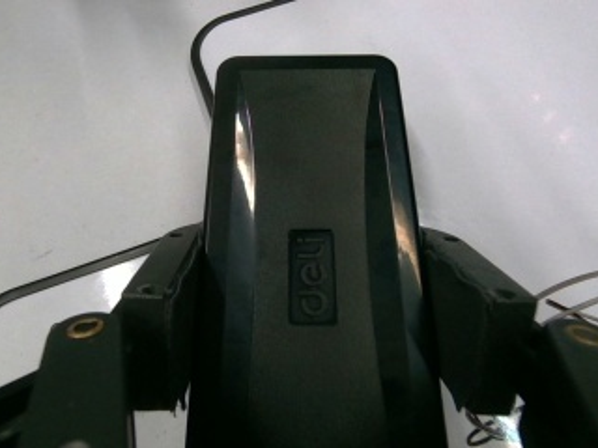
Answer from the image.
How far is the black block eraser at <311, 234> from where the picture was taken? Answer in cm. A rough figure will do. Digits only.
8
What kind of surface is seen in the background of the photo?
A shiny, pale grey-white surface
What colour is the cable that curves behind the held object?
The cable is black.
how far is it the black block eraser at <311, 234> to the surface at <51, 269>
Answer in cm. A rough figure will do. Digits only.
9
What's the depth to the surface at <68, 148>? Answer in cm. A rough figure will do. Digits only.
14
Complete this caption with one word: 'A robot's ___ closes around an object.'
Gripper
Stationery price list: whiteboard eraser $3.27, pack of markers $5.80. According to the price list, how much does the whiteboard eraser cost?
The whiteboard eraser costs $3.27.
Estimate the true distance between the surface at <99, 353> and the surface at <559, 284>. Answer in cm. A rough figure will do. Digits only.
12
